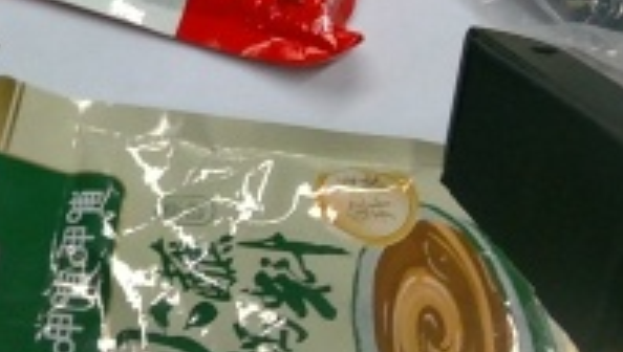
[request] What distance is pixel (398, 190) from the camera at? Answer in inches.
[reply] Close to 8.3in.
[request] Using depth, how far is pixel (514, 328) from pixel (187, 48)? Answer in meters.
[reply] About 0.134m.
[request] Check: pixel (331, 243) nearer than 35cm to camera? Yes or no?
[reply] Yes
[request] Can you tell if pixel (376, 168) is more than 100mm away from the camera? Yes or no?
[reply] Yes
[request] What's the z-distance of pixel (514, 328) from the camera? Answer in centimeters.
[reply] Somewhere near 19.6cm.
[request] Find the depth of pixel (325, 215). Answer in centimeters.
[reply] 20.2cm.
